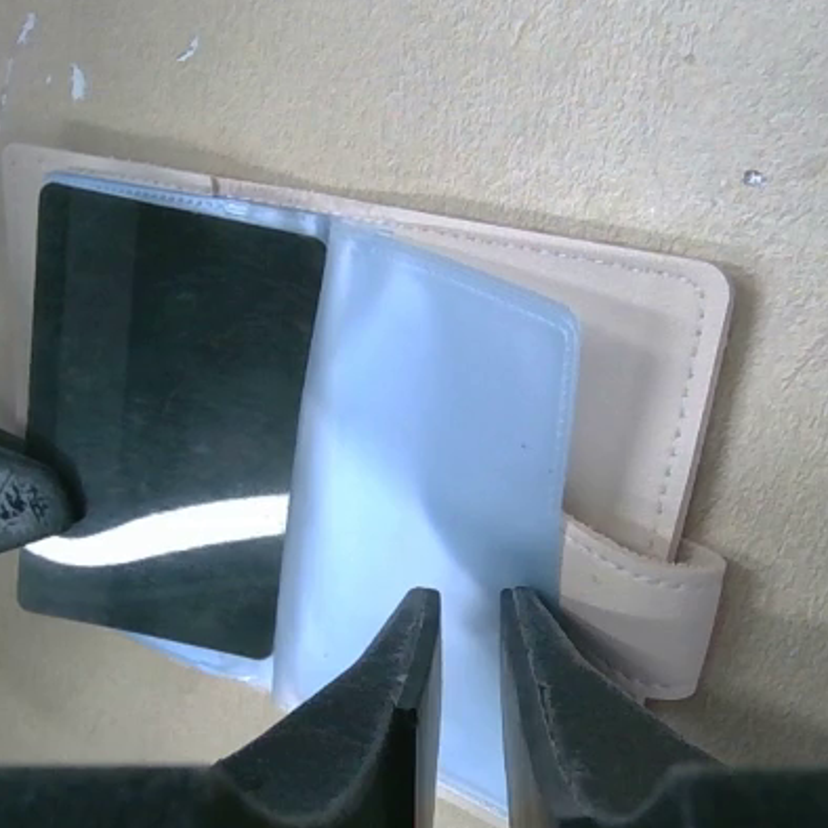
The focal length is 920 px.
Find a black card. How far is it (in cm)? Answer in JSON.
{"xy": [175, 288], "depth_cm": 17.5}
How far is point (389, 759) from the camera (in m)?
0.081
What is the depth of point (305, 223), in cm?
16.2
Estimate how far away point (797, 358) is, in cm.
12.5
